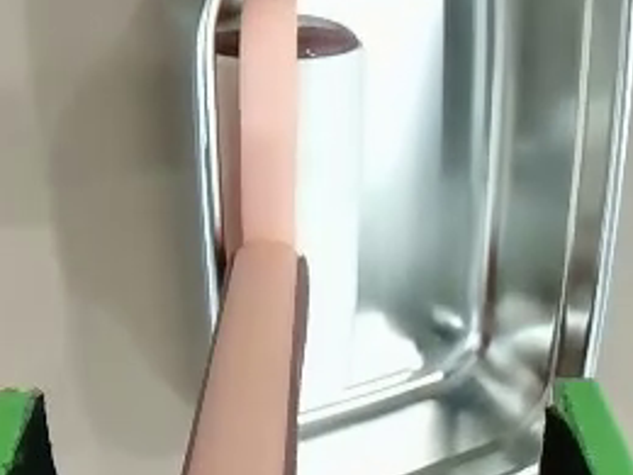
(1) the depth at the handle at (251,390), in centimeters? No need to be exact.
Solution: It's about 15 centimeters away.
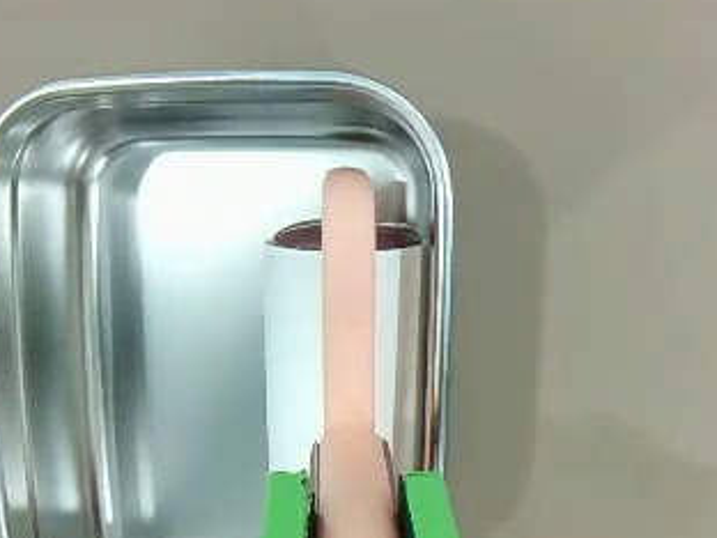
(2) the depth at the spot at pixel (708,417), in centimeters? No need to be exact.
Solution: It's about 24 centimeters away.
